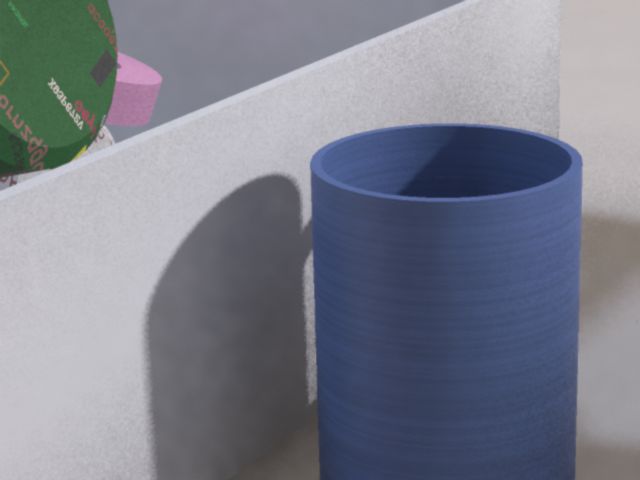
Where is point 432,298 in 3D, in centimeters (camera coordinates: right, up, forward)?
(3.1, -1.6, 47.3)

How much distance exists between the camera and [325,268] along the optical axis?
0.494 metres

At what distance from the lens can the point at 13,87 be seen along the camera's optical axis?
0.499m

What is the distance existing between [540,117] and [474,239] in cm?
25.7

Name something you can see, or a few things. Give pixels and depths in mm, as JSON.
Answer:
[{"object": "mug", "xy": [447, 303], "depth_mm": 473}]

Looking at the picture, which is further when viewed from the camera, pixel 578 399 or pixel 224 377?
pixel 578 399

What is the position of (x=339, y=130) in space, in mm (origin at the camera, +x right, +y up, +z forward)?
(7, 36, 572)

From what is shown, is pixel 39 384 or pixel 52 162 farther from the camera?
pixel 52 162

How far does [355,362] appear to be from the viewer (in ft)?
1.612

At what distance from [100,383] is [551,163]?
150 mm

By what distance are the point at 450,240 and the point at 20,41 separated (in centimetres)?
14.1

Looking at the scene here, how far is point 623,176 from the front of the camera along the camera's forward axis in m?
0.835

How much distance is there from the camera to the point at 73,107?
519 mm

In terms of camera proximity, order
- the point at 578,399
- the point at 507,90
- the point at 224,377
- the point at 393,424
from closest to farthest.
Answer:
the point at 393,424, the point at 224,377, the point at 578,399, the point at 507,90

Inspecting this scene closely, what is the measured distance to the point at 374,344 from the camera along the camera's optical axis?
19.08 inches

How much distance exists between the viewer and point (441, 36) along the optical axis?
62.6cm

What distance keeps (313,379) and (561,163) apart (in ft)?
0.408

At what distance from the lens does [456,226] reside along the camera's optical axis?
46.6 cm
